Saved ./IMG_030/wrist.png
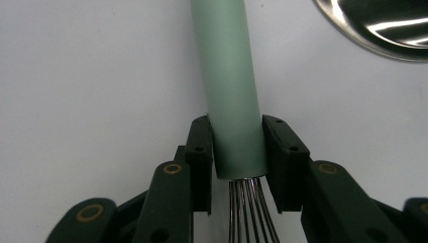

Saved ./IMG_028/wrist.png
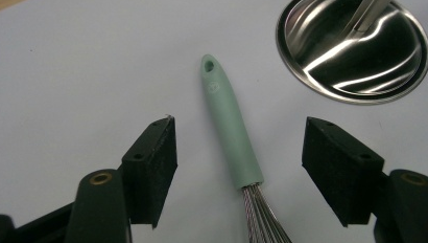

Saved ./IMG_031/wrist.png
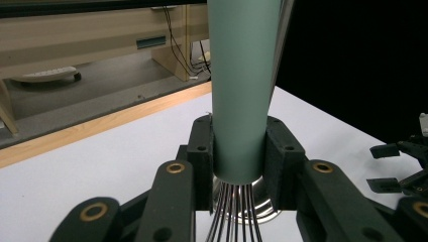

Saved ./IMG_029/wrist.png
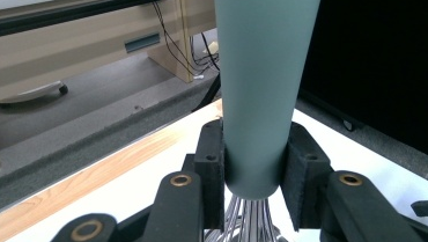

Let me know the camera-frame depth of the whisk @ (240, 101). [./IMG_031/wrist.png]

3 inches.

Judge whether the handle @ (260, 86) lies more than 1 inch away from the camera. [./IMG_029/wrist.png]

Yes.

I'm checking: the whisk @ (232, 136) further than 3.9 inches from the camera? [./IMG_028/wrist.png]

Yes.

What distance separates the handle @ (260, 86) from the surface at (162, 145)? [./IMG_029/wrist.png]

18 inches.

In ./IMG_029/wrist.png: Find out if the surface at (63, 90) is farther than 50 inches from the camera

Yes.

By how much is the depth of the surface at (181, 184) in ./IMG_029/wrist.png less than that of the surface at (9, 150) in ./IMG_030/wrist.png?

2 inches.

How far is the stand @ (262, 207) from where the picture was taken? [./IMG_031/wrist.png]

13 inches.

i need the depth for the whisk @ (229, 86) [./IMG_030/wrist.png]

3 inches.

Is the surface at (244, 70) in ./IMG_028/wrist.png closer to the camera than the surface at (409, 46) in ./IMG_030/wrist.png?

No.

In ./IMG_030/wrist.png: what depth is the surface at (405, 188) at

5 inches.

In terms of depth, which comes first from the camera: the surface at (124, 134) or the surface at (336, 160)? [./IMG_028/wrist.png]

The surface at (336, 160).

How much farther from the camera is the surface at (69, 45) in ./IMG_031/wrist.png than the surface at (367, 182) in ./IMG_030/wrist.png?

43 inches.

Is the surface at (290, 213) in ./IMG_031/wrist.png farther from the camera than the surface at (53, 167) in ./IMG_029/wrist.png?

No.

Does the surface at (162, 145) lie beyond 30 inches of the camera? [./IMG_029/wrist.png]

No.

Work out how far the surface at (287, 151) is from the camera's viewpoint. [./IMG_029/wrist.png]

3 inches.

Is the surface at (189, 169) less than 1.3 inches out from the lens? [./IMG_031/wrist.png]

No.

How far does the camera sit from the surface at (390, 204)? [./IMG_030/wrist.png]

5 inches.

